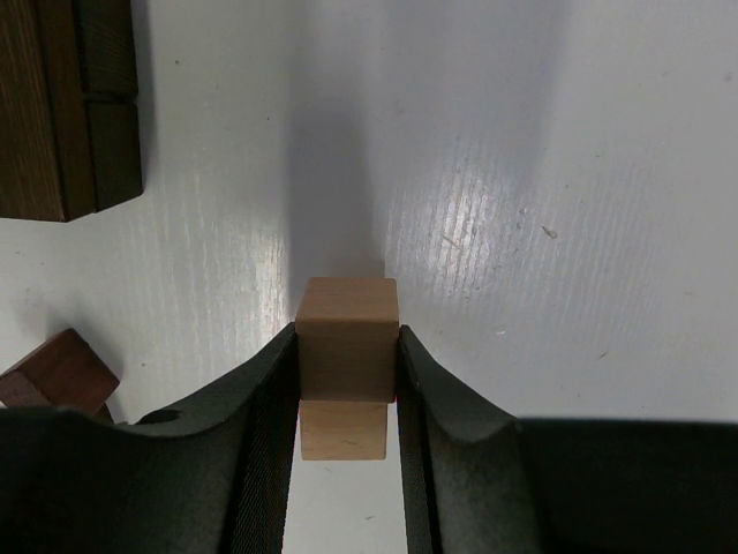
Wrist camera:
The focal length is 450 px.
### Camera's view: is leftward or rightward the way to push the tan block @ x=337, y=429 so it ends up touching the small dark brown wooden block @ x=62, y=374?
(A) rightward
(B) leftward
(B)

### Rotate this picture by 180°. Which side is the tan block @ x=337, y=429 on relative to the small dark brown wooden block @ x=62, y=374, left or right?
(A) right
(B) left
(B)

